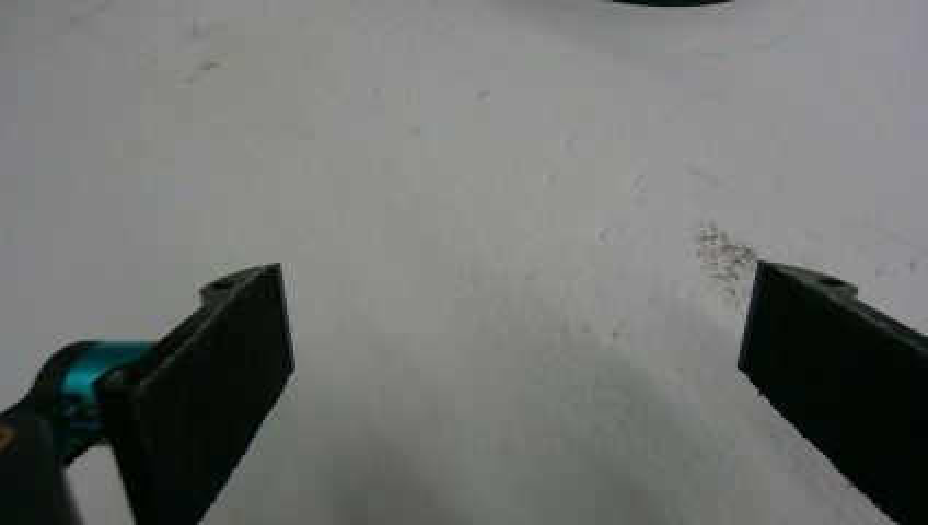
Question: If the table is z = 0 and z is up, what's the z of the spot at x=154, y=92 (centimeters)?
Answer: Around 0 cm

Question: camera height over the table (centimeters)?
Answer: Around 12 cm

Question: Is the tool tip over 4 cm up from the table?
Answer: No

